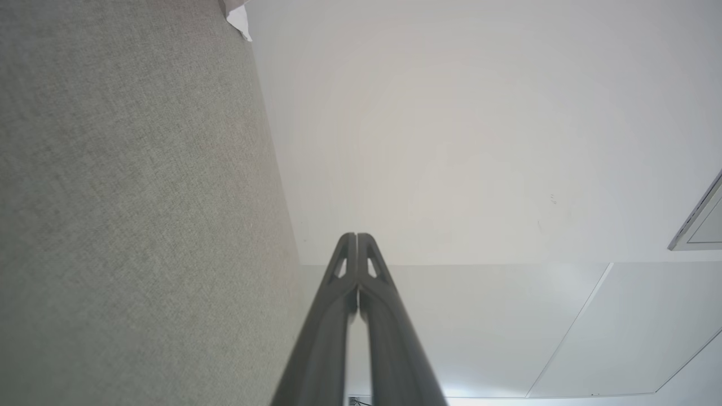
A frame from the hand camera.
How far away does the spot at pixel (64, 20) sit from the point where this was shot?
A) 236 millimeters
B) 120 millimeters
B
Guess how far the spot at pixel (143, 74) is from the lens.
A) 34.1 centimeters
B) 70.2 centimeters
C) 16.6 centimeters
C
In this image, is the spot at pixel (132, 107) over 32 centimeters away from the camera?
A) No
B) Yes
A
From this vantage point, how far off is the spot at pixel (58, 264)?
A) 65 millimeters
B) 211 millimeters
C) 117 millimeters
C
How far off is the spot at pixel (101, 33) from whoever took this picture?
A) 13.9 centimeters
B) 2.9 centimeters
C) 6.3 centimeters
A
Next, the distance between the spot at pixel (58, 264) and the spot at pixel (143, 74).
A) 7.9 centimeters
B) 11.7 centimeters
B
